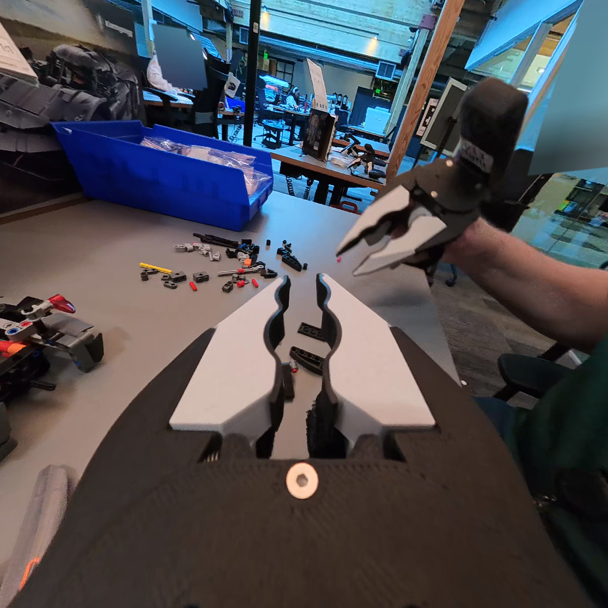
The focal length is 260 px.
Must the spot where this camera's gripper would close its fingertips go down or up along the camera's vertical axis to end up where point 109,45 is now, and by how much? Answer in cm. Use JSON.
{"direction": "up", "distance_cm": 41.8}

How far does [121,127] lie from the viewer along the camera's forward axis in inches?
19.00

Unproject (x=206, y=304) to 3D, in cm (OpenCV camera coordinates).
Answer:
(-10.9, 0.0, 28.6)

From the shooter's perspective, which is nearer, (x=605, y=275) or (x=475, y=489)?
(x=475, y=489)

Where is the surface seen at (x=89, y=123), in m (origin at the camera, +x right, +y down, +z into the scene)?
(-0.351, -0.295, 0.417)

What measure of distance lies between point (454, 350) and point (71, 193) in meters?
1.721

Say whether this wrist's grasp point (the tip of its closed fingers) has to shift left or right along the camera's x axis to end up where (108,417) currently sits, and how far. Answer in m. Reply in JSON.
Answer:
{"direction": "left", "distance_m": 0.135}

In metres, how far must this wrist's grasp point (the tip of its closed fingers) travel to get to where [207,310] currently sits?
0.167

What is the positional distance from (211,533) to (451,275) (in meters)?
2.645

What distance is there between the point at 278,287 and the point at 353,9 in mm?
7386

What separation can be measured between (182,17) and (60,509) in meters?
7.723

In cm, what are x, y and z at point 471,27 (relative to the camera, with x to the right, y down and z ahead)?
(310.6, -513.9, 473.3)

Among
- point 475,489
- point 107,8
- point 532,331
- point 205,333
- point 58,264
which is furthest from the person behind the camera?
point 532,331

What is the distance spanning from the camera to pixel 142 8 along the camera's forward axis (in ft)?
15.224

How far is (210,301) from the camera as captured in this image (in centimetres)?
28.9

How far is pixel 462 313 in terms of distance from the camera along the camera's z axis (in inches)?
72.49

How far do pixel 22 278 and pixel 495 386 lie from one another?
5.711 feet

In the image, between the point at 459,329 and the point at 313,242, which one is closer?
the point at 313,242

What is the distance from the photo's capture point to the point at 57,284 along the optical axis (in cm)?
26.2

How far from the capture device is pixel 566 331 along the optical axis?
0.335m

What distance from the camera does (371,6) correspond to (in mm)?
4812

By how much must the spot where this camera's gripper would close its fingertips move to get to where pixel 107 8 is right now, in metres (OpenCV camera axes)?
(-0.316, -0.460, 0.259)

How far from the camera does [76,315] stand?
9.35 inches

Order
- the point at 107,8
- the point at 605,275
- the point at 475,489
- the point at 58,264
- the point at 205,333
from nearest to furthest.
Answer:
the point at 475,489, the point at 205,333, the point at 58,264, the point at 605,275, the point at 107,8

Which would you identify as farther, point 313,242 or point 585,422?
point 313,242

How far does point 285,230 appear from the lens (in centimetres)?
49.6

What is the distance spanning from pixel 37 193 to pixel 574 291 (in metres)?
0.744
